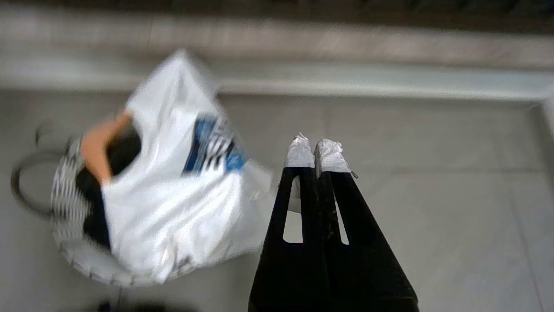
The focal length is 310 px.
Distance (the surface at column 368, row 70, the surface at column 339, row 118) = 7.3 inches
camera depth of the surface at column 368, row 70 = 35.0 inches
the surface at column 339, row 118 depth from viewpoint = 40.0 inches
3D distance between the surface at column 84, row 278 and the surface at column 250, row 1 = 34.1 inches
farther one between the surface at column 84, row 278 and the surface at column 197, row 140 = the surface at column 84, row 278
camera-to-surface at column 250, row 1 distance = 30.7 inches
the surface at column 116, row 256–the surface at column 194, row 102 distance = 13.3 inches
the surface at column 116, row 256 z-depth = 23.3 inches
